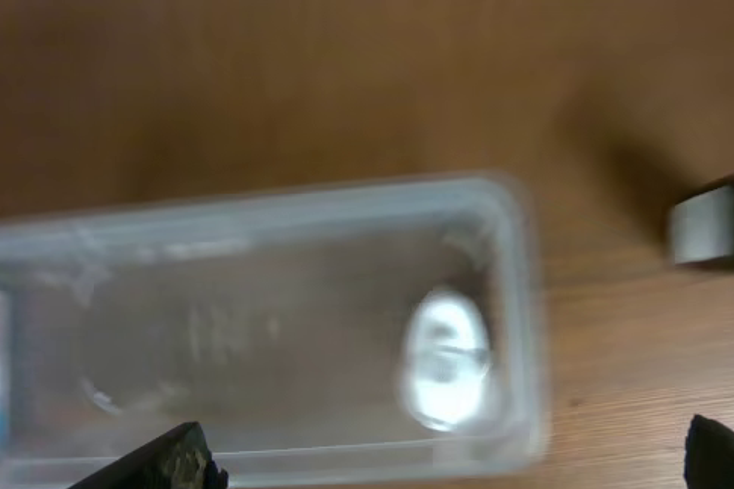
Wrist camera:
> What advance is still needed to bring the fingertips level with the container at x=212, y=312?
8.7 in
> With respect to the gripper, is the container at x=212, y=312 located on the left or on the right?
left
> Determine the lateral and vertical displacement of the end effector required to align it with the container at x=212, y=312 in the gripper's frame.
left 5.9 in and down 3.7 in
